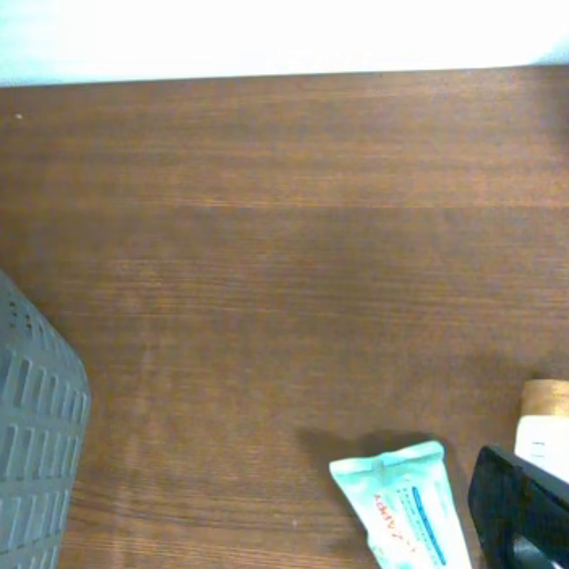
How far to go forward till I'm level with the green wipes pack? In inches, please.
The green wipes pack: 7.8 inches.
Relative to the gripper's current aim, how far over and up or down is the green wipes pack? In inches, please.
Go 4.8 inches right and 8.1 inches down.
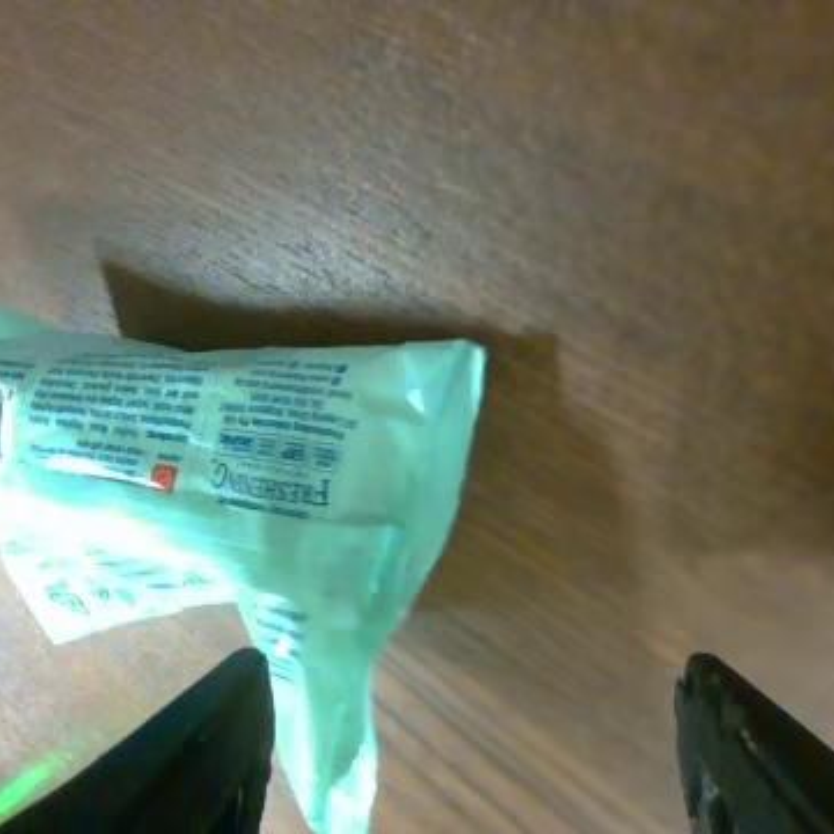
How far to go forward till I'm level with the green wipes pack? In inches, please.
The green wipes pack: 1.4 inches.
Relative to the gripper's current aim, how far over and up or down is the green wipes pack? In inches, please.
Go 1.6 inches left and 0.4 inches up.
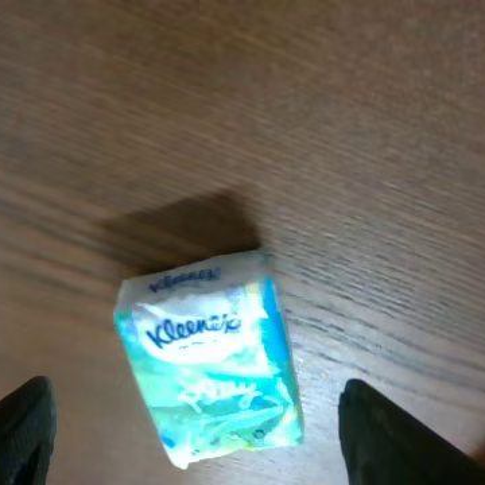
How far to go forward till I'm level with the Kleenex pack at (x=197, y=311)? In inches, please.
The Kleenex pack: 1.5 inches.
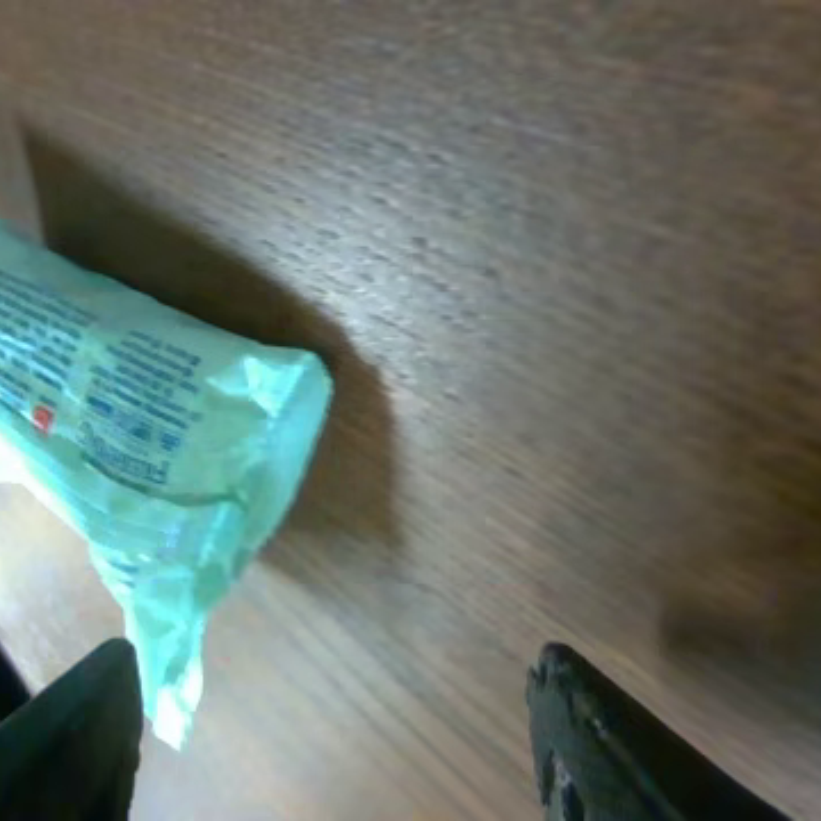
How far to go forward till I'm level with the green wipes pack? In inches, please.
The green wipes pack: 1.8 inches.
